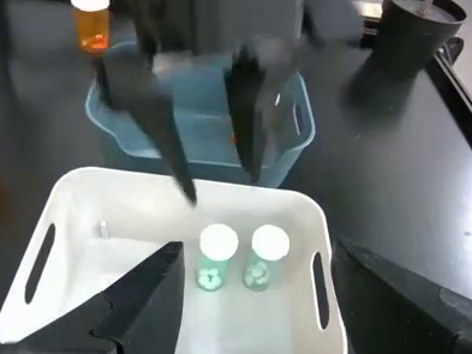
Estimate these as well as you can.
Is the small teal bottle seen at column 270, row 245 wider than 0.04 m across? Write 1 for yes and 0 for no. 0
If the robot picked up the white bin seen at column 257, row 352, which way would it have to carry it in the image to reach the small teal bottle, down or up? up
